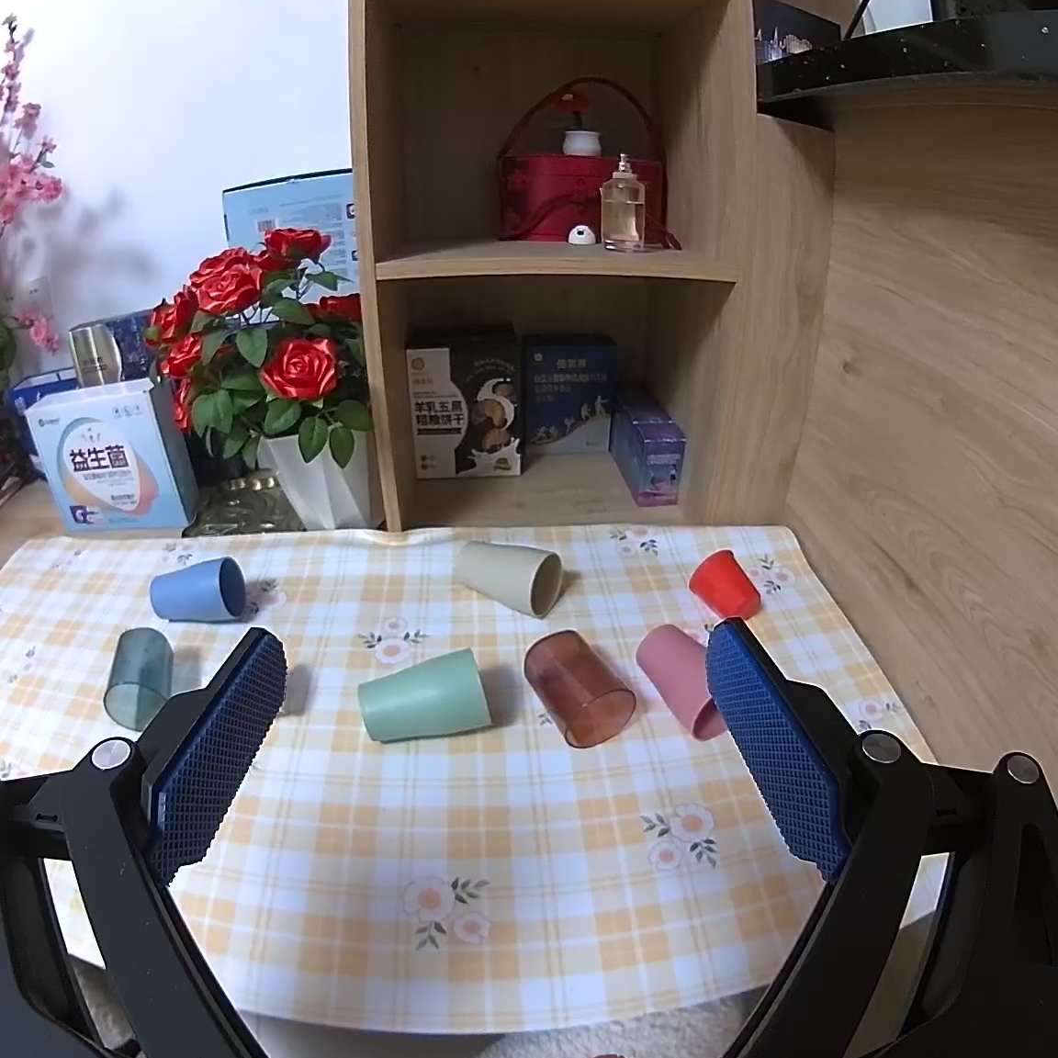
[request] Pulled directly away from the camera, would the green cup near [435, 697] lead the way ahead of the white vase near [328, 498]?
[reply] no
[request] Which side of the image has the white vase in it, right or left?
[reply] left
[request] Would a coin placed midway between the red cup near [721, 580] and the green cup near [435, 697] be on the right of the green cup near [435, 697] in the photo?
[reply] yes
[request] Bucketing x into two bins where bin 0 is the right half, which does the white vase fall in, column 0 or column 1?
[reply] column 1
[request] If this photo were rotated 90 degrees clockwise, would the red cup near [721, 580] end up above or below the green cup near [435, 697]?
[reply] below
[request] First claim: the white vase is closer to the camera than the green cup near [435, 697]. Second claim: the green cup near [435, 697] is closer to the camera than the white vase. Which should be accepted, the second claim or the first claim?
[reply] the second claim
